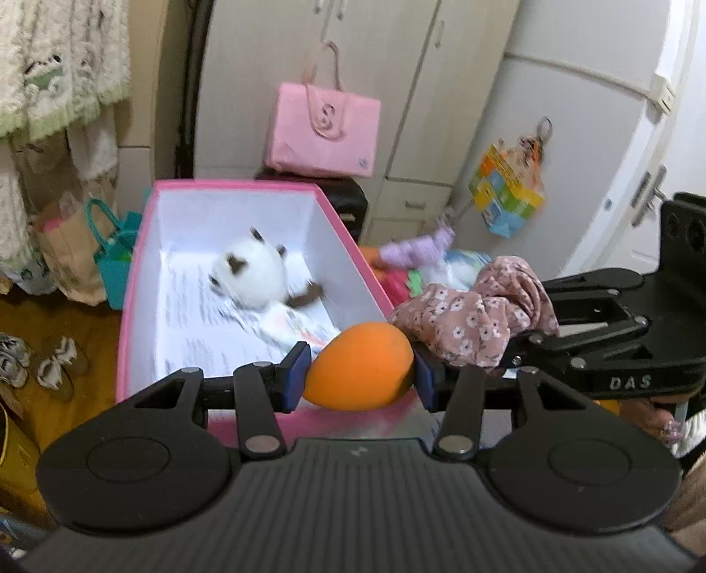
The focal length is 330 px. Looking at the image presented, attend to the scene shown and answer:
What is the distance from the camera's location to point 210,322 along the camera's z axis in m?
0.331

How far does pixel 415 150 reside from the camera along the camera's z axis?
119.6cm

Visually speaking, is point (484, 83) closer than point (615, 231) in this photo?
No

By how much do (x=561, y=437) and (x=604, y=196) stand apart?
37.68 inches

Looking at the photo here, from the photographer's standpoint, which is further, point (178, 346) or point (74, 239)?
point (74, 239)

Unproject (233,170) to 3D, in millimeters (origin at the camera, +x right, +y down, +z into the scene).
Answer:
(-410, -338, 1009)

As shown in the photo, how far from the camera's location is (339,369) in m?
0.128

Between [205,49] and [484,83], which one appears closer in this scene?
[205,49]

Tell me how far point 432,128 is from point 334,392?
1.220 m

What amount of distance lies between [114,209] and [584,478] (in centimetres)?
122.5

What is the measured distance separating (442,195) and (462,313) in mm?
1344

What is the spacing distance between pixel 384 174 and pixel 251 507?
1.261 metres

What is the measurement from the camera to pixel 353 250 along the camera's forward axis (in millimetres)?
325

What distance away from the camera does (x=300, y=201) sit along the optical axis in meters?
0.409

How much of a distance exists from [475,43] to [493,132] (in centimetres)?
36.9

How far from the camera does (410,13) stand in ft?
2.694

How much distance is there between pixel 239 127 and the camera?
92.0cm

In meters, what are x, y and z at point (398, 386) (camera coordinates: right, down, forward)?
(0.017, 0.047, 0.130)

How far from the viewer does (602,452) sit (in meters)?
0.044

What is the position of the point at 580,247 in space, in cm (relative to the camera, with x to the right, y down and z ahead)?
(66.1, -7.1, 81.0)

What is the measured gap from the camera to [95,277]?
0.784m

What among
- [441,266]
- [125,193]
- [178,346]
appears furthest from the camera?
[125,193]

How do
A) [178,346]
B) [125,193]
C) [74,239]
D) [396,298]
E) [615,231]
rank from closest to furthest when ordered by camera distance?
[178,346] → [396,298] → [74,239] → [615,231] → [125,193]
